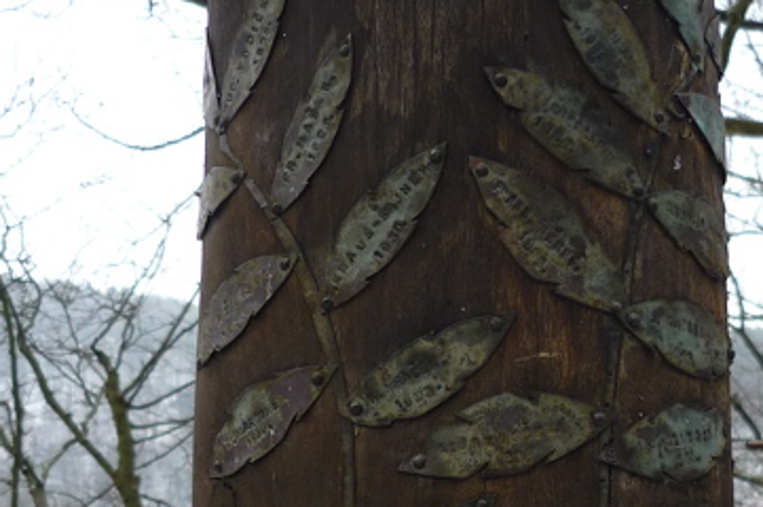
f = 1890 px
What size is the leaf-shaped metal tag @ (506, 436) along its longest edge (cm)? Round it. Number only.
13

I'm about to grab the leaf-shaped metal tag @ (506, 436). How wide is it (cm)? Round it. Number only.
5

